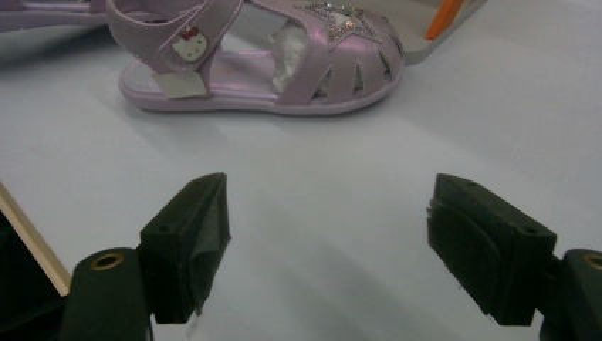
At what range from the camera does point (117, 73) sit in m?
0.216

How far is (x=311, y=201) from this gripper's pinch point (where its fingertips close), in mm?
42

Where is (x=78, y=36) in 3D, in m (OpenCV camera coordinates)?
(-0.178, -0.108, 0.246)

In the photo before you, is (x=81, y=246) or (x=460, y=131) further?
(x=460, y=131)

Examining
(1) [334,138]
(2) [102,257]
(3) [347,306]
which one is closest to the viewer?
(2) [102,257]

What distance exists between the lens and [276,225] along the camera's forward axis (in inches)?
5.68

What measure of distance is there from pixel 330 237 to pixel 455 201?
0.067 metres

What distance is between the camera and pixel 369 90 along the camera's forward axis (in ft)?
0.594

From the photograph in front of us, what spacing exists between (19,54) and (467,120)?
0.320 metres

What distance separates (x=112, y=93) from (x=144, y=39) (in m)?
0.072

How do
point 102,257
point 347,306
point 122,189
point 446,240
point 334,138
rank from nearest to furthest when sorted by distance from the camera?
point 102,257 → point 446,240 → point 347,306 → point 122,189 → point 334,138

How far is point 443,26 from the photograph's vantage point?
234mm

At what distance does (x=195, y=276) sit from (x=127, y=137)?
138 millimetres

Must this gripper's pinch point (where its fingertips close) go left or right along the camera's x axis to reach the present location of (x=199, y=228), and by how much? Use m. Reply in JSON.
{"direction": "left", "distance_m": 0.033}

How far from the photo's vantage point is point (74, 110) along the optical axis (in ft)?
0.628

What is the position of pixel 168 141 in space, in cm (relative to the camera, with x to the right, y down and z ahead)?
(-7.6, -1.7, 17.6)

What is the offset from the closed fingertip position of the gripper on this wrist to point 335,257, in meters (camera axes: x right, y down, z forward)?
(0.007, 0.032, 0.023)

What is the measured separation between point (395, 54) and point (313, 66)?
0.178 ft

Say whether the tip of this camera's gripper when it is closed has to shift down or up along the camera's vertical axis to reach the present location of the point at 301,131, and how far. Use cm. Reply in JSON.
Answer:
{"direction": "up", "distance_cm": 3.0}

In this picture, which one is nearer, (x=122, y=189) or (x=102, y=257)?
(x=102, y=257)

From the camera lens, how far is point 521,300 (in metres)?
0.068

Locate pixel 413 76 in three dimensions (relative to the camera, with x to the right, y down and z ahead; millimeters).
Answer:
(82, -68, 223)

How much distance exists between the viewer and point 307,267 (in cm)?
13.2

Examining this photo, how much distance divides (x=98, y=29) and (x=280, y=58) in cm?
18.0

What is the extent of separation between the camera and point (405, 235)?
0.143 meters

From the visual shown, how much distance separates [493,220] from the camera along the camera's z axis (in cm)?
7.1

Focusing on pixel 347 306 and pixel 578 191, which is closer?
pixel 347 306
